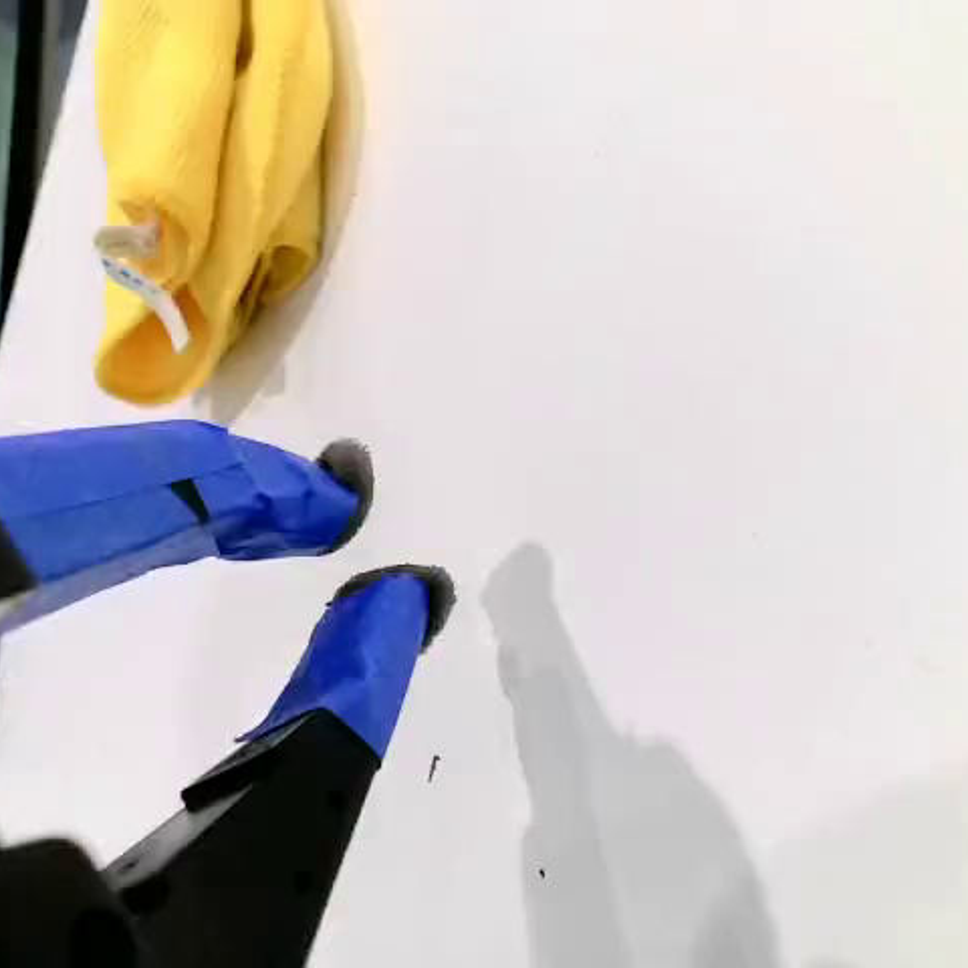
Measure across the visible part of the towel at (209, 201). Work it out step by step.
Physical size ≈ 5.8 cm
Endpoints: (106, 201), (320, 203)
Size in the image = √((320 - 106)² + (203 - 201)²) = 214 px
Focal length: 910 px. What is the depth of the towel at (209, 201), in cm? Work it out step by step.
Depth = focal length · physical size / size in the image = 910 · 5.8 / 214 = 24.7 cm
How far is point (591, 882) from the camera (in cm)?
14.2
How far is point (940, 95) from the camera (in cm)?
10.8
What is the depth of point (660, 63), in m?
0.147
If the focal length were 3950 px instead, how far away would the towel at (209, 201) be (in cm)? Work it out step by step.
Depth = focal length · physical size / size in the image = 3950 · 5.8 / 214 = 107.1 cm
